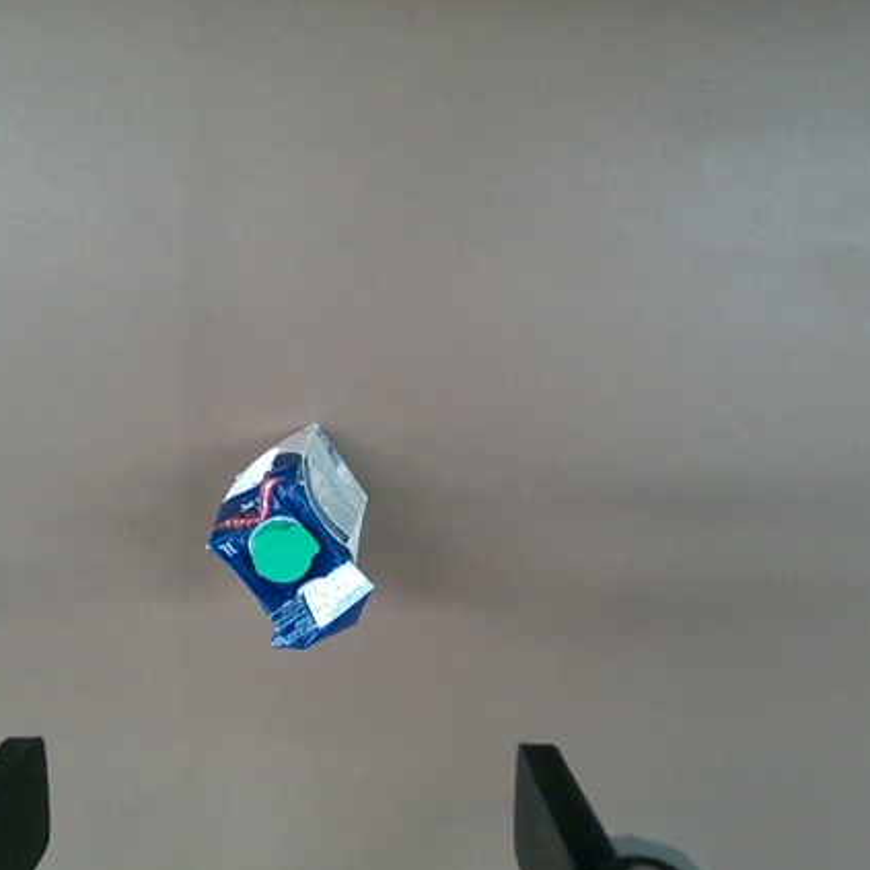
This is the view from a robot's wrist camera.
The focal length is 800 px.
the green cap at x=284, y=548 offset from the gripper tips along pointing direction ... 23.5 centimetres.
the green cap at x=284, y=548 lateral offset from jaws ... 1.6 centimetres left.
